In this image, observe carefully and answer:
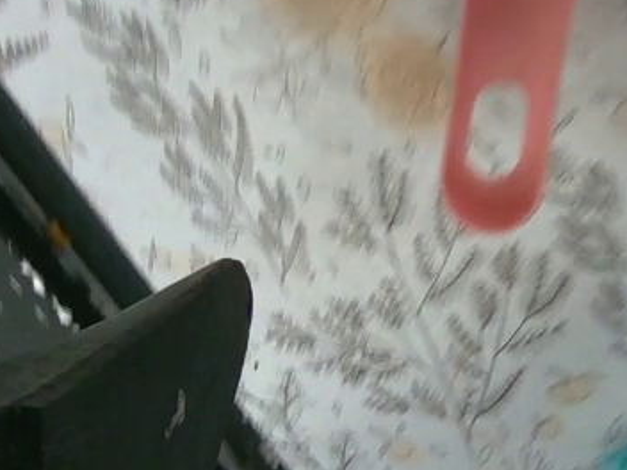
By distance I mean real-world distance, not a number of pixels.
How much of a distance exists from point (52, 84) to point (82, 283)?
0.073 metres

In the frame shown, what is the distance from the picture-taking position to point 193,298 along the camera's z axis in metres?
0.126

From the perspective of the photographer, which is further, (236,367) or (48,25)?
(48,25)

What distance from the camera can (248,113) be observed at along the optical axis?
0.241 m

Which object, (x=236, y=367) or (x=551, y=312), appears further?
(x=551, y=312)

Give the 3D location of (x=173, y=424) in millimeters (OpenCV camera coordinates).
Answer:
(-19, 27, 118)

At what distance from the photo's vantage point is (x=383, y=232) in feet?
0.812

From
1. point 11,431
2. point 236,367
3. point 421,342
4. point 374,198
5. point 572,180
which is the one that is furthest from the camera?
point 421,342

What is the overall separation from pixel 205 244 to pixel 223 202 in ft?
0.059

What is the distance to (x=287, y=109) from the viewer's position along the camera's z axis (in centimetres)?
23.6

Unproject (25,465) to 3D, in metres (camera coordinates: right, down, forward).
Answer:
(-0.027, 0.022, 0.083)

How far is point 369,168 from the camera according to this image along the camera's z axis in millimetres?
238

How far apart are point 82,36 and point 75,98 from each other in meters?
0.021

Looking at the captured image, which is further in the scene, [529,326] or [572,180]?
[529,326]

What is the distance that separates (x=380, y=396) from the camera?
27.9 cm

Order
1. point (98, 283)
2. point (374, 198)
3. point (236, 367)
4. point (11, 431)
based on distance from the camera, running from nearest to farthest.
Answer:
point (11, 431), point (236, 367), point (374, 198), point (98, 283)

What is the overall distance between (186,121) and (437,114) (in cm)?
7.8

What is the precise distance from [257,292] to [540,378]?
10.1cm

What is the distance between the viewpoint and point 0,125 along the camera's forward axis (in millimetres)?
269

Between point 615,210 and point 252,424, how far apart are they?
0.158 metres

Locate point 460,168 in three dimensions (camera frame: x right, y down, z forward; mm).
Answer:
(45, -20, 230)

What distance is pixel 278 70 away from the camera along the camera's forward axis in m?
0.231

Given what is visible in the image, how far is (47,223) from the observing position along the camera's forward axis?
28.3 centimetres
